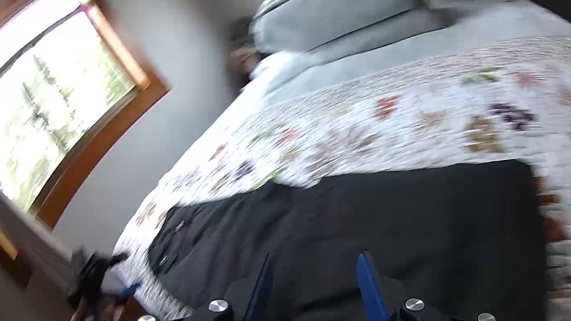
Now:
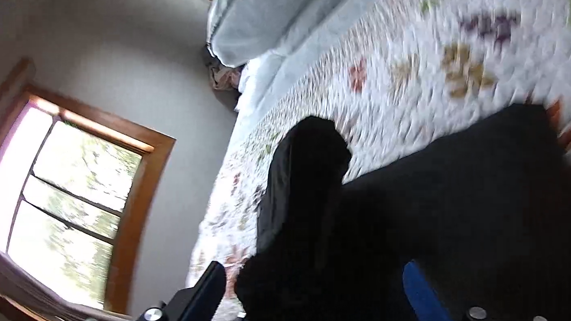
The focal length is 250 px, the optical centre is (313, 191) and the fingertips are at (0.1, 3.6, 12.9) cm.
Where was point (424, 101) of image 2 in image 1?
[444, 145]
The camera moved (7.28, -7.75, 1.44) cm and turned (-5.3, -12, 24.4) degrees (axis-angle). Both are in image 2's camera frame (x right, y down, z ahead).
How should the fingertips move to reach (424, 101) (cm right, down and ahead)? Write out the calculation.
In image 1: (444, 145)
Lens distortion: too large to triangulate
Estimated depth ≈ 25.8 cm
Right of the camera ≈ 13.0 cm
Down from the camera ≈ -10.6 cm
From the fingertips = (right, down, depth) - fingertips = (13.0, -10.6, 25.8) - (0.1, 3.6, 12.9) = (12.9, -14.2, 12.9) cm
Between the fingers? no
